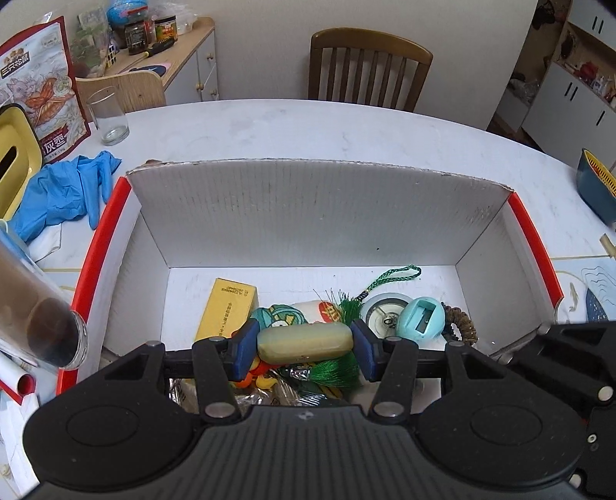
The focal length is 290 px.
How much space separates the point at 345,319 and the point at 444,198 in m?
0.111

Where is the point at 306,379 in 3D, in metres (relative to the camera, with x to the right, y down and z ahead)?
(0.001, 0.071, 0.156)

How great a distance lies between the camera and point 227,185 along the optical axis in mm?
172

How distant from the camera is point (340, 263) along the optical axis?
0.804 feet

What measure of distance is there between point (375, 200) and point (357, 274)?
7.9 centimetres

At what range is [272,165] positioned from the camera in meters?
0.163

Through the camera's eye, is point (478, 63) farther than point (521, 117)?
No

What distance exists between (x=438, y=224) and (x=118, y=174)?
36.4 centimetres

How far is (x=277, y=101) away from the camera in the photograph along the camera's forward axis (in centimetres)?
41.1

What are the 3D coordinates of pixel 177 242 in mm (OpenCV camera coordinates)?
(-99, -10, 209)

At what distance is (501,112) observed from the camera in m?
2.143

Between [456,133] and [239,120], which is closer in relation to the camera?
[239,120]

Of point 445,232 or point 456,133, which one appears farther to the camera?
point 456,133

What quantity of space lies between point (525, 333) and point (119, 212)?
28.0cm

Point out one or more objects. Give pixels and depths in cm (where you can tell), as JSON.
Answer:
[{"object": "green braided cord", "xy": [393, 278]}, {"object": "wooden chair", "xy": [370, 69], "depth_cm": 89.0}, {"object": "pale round table", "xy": [308, 127], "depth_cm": 37.3}, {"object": "pale green oblong bar", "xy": [305, 342], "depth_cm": 14.4}]

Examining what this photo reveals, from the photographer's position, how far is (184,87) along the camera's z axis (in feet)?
1.692

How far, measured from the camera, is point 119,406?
52 mm

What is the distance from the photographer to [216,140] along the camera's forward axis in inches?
13.56
